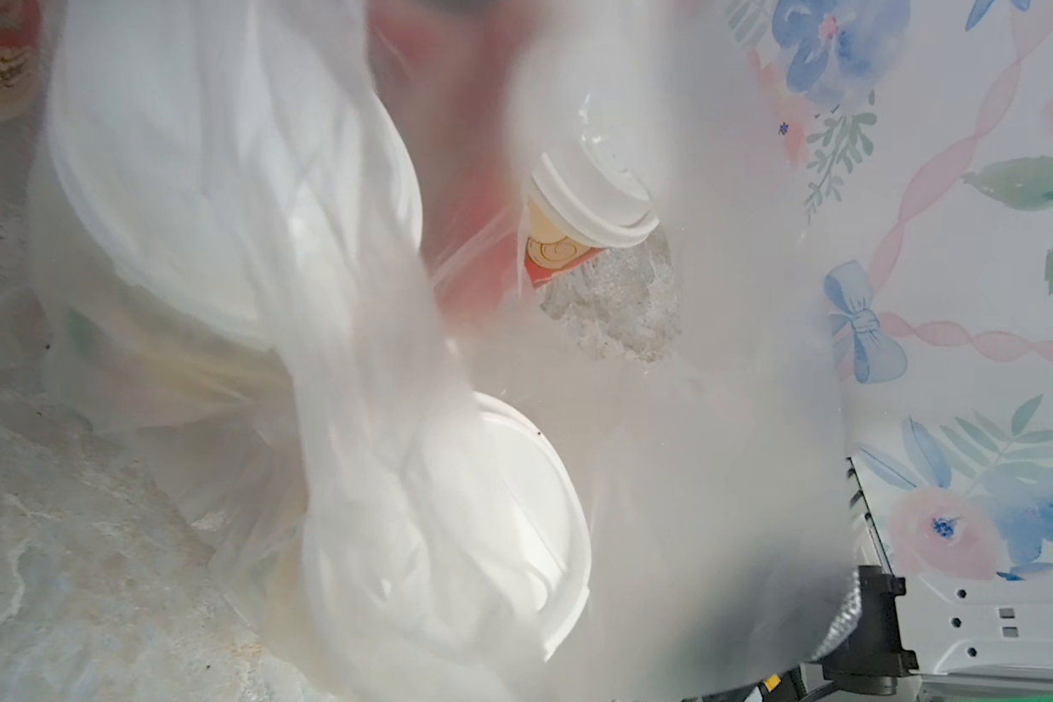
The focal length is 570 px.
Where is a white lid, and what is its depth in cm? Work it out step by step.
Position in the image: (590, 193)
Opposite edges: (560, 227), (625, 167)
Apparent size = √((625 - 560)² + (227 - 167)²) = 88 px
True size ≈ 3.5 cm
Distance from the camera = focal length × true size / apparent size = 570 × 3.5 / 88 = 22.7 cm
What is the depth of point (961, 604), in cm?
38.8
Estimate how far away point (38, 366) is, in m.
0.243
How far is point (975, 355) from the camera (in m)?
0.621
